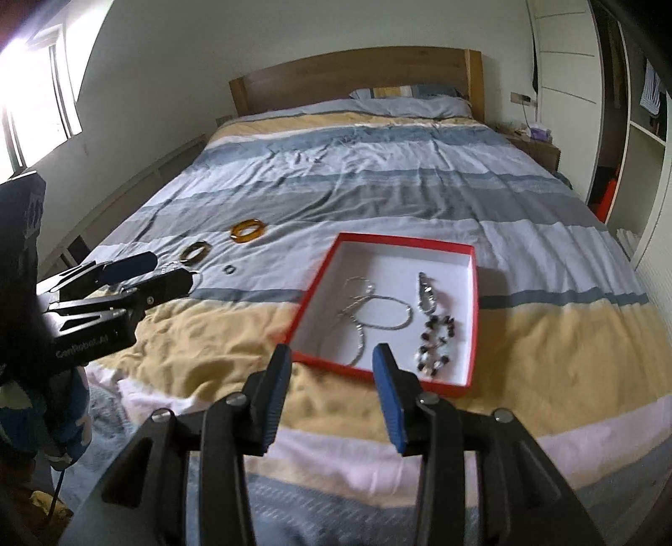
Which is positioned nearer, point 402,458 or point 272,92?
point 402,458

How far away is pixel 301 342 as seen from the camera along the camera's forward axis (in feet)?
1.015

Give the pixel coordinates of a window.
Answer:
(38,105)

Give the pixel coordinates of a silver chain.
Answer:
[370,311]

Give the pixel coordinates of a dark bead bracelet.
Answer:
(437,342)

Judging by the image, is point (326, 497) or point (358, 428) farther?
point (358, 428)

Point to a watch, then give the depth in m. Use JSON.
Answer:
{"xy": [426, 292], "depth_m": 0.329}

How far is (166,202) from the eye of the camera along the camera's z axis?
820 mm

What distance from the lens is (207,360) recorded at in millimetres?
296

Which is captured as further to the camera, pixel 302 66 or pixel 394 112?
pixel 302 66

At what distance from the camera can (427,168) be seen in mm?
620

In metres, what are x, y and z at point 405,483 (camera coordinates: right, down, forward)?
(0.066, 0.182, 0.175)

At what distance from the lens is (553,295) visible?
26.8cm

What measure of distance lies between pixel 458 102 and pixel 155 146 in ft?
6.934

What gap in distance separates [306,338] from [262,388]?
0.238 meters

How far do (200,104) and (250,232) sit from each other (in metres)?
2.105

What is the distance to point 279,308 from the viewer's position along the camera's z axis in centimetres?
35.6

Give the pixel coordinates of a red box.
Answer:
(472, 294)

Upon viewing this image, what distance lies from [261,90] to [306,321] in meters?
1.985

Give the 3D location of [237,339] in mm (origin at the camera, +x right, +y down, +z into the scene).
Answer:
(-128, 76, 326)

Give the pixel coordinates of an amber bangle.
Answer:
(248, 230)

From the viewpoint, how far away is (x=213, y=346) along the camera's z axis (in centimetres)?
32.2

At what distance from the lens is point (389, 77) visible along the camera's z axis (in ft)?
4.246
